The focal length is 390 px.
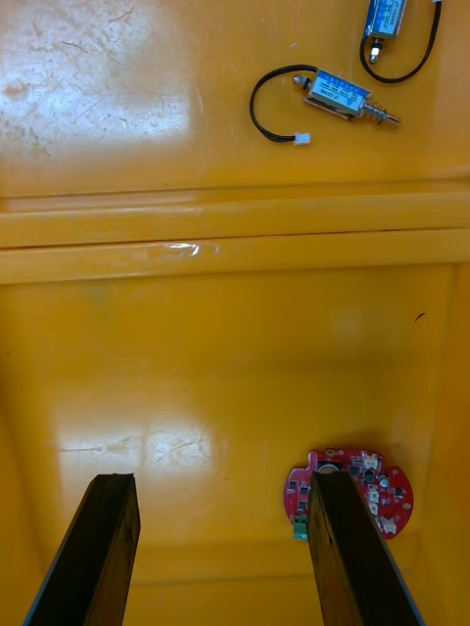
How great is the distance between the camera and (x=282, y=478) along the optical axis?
11.10 inches

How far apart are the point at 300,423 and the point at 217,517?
10.2cm

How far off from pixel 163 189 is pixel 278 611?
321 mm

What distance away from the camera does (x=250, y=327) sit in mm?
246

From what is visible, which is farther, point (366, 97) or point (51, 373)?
point (51, 373)

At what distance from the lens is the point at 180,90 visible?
0.674 feet

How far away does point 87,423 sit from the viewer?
0.873 feet

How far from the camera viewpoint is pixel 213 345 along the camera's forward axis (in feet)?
0.819

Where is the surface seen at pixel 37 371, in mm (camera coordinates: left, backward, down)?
(125, -254, 45)

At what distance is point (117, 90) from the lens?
0.205 meters

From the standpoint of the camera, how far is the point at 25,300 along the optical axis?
0.239 m

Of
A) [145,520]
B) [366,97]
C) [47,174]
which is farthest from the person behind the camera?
[145,520]

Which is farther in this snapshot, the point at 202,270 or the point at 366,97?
the point at 366,97

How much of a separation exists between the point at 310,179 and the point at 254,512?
24.2 cm

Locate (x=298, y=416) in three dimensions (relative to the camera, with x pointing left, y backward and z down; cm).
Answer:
(-5.0, -26.6, 7.8)

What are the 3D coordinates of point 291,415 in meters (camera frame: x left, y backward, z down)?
(-0.045, -0.266, 0.077)

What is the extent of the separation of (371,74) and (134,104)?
128mm

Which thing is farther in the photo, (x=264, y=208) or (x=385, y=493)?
(x=385, y=493)

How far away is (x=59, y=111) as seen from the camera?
0.208m

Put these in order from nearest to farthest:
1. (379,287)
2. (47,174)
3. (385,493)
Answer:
(47,174) < (379,287) < (385,493)

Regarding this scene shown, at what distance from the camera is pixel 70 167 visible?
0.711 feet

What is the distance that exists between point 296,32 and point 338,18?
22mm

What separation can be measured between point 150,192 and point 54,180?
0.055 meters
